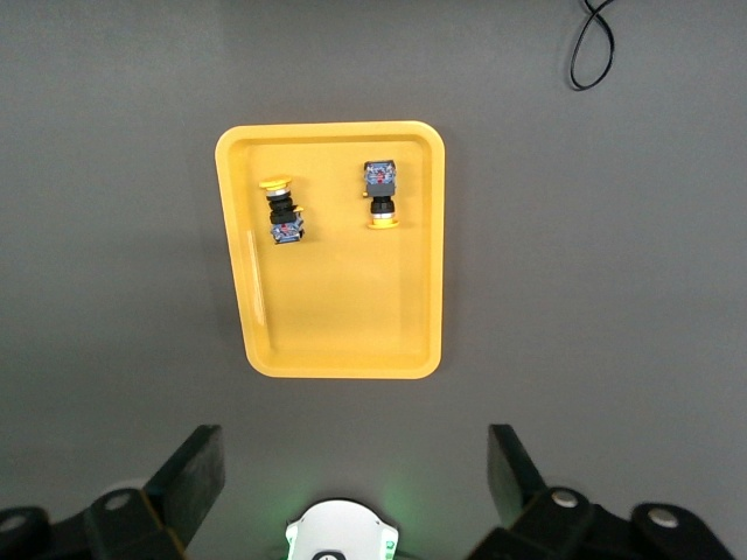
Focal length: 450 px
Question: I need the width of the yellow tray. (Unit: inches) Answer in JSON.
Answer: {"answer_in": 10.4}

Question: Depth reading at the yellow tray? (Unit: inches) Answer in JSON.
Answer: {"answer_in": 24.2}

